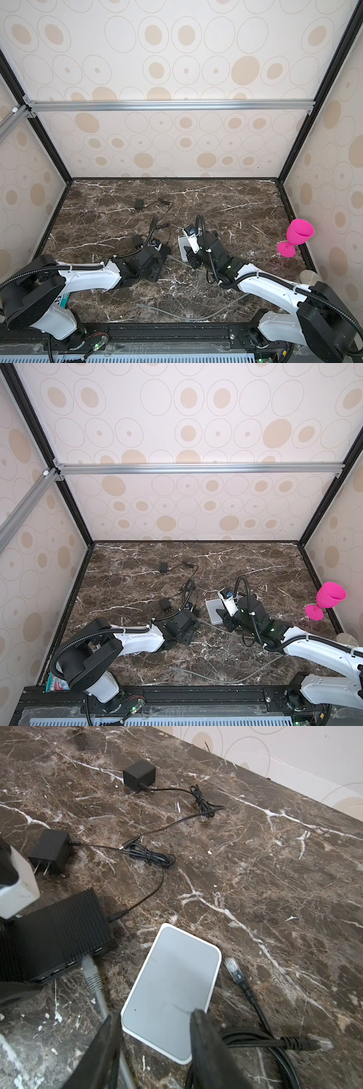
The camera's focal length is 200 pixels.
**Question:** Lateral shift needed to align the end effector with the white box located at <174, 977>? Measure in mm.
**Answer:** 19 millimeters right

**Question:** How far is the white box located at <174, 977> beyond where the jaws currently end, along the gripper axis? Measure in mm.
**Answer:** 84 millimeters

